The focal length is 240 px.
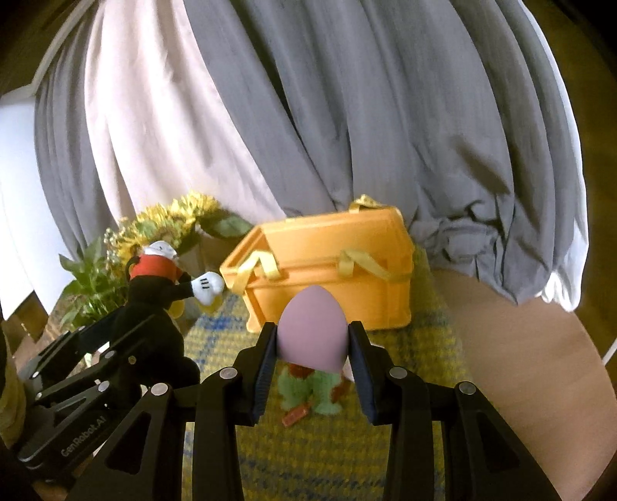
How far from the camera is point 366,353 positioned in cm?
8.6

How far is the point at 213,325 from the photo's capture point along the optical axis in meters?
0.46

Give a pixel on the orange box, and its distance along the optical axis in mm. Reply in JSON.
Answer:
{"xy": [328, 278], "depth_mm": 325}

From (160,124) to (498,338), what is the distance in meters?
0.82

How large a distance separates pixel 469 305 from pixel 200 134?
0.65 metres

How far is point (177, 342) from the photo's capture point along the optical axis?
0.14 meters

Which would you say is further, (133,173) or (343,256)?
(133,173)

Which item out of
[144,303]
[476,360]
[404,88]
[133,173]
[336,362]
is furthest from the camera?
[133,173]

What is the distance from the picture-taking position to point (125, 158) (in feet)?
1.41

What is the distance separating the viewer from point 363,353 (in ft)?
0.28

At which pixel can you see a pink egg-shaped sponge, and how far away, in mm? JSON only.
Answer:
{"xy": [311, 332], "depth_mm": 106}

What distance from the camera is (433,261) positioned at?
49.5cm

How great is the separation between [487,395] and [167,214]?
634 mm

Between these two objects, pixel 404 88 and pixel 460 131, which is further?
pixel 404 88

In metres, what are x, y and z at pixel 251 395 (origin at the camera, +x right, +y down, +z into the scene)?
(-0.019, 0.041, 0.065)

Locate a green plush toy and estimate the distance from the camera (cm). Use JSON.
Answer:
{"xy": [312, 389], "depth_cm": 24.9}

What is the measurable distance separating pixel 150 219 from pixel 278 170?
27.4 cm

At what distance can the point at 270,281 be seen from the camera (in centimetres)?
34.6

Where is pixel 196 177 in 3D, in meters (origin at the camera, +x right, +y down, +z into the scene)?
(-0.265, -0.202, 0.476)

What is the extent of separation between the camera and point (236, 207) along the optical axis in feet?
1.73
